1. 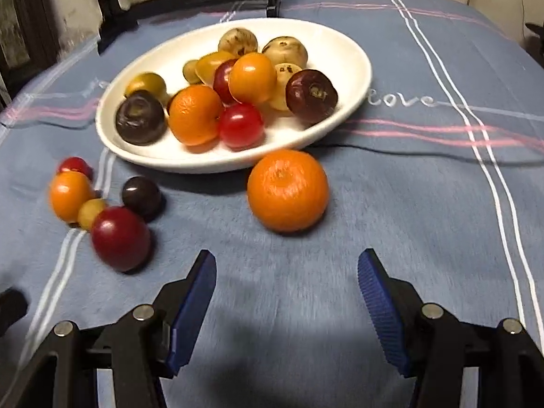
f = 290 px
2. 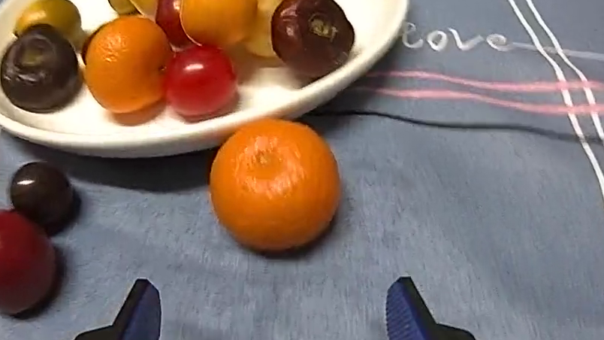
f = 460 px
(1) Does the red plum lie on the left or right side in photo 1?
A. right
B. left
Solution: B
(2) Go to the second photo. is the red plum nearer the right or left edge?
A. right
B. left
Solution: B
